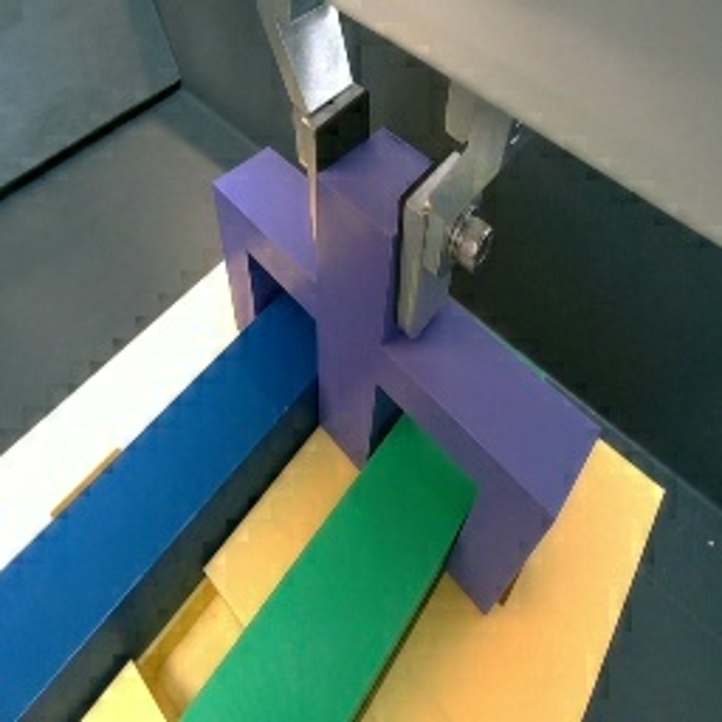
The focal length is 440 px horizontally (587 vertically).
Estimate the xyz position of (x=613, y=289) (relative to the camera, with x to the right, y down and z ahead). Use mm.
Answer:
(146, -30, 245)

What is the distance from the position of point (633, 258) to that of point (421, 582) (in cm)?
18.1

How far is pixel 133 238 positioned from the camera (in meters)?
0.338

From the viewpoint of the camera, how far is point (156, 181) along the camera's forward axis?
1.211 feet

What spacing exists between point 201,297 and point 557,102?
20.8 cm

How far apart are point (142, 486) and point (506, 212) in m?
0.229

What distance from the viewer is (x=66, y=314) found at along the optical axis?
0.992 feet

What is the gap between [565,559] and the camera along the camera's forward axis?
17.9 centimetres

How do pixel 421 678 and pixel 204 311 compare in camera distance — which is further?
pixel 204 311

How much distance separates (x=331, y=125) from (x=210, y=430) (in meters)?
0.098

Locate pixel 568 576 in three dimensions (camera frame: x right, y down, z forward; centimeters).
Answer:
(8.7, 6.5, 17.6)

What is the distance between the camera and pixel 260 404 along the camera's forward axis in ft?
0.584

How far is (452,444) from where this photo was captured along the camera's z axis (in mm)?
137

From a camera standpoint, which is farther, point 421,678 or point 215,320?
point 215,320

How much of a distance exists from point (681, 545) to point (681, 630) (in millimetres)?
35

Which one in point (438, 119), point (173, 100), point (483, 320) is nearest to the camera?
point (438, 119)

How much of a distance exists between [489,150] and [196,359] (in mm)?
167

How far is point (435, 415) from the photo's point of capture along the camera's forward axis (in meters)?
0.137

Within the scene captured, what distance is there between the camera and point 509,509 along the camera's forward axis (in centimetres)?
13.1

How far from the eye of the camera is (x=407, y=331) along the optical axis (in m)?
0.138

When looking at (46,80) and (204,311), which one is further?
(46,80)

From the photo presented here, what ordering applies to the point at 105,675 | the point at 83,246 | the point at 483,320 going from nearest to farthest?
the point at 105,675
the point at 483,320
the point at 83,246

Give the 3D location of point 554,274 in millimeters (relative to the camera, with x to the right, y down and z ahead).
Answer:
(121, -39, 264)
